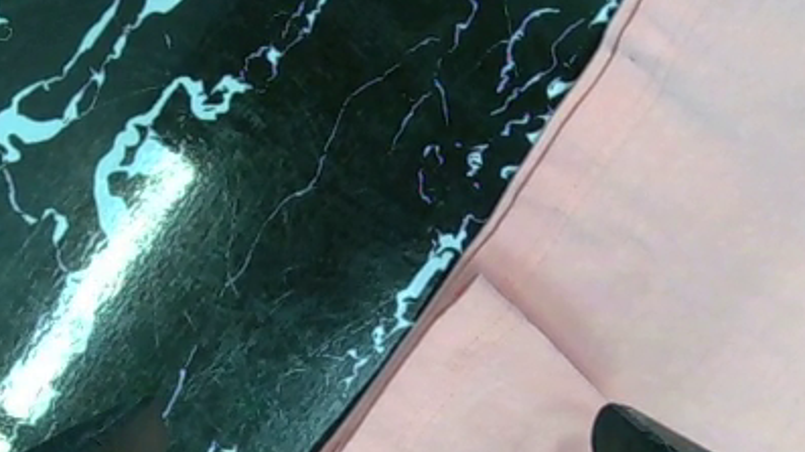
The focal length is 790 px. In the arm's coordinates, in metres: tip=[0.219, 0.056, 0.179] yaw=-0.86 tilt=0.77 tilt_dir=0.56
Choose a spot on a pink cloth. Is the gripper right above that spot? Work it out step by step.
Pink cloth: pixel (761, 240)
Spot straight below the gripper: (321, 320)
Error right in the image ≈ 0.188 m
Error up in the image ≈ 0.034 m
Image right, in the arm's axes = (cos(yaw), sin(yaw)) = (cos(-0.86), sin(-0.86)) = (0.652, -0.758)
Image up, in the arm's axes = (-sin(yaw), cos(yaw)) = (0.758, 0.652)
Move = error right * image right + error up * image up = 0.188 * (0.652, -0.758) + 0.034 * (0.758, 0.652) = (0.148, -0.120) m
Goal = tip + move = (0.219, 0.056) + (0.148, -0.120) = (0.367, -0.064) m
Length of the move = sqrt(0.148^2 + (-0.120)^2) = 0.191 m
Lined up (within 0.02 m)? 0.191 >= 0.02, so no
